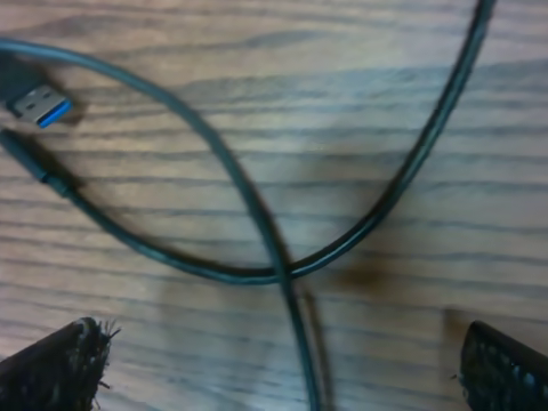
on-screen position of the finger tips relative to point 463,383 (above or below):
Above.
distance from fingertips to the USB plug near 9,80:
13.4 cm.
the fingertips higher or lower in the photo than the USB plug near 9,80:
Lower.
